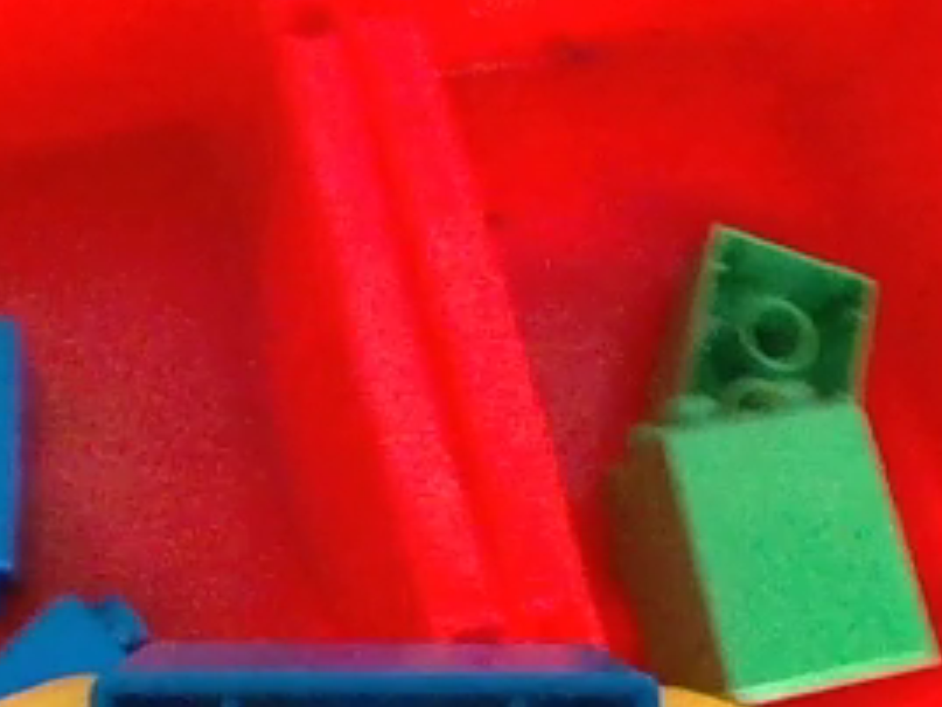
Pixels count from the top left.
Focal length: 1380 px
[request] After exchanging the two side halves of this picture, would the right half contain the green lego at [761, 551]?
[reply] No.
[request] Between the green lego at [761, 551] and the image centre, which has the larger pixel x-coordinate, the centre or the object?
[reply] The object.
